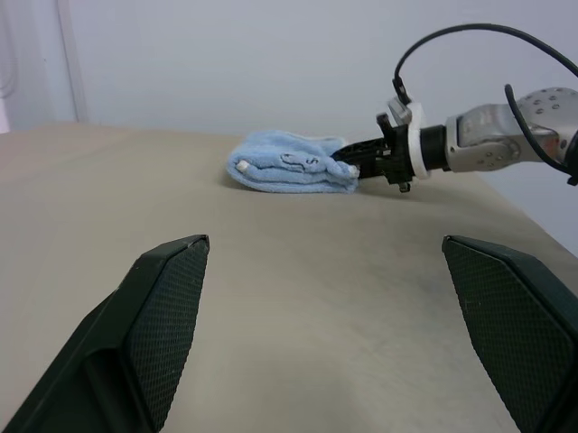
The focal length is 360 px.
Q1. Which is nearer to us in this shot, the point at <424, 123> or the point at <518, 349>?
A1. The point at <518, 349>

Q2. From the camera's point of view, which is nearer: the point at <298, 373> or the point at <143, 378>?
A2. The point at <143, 378>

Q3. Is the point at <329, 391> nearer the camera than the point at <485, 364>, or is it the reverse?
A3. The point at <485, 364>

Q4. what depth is the point at <402, 295> at
A4. 250 mm

Q5. How far are the point at <402, 295> and the point at <518, 349> from each other?
A5. 185 mm

Q6. The point at <329, 391> and the point at <485, 364>: distance?
A6. 102 mm

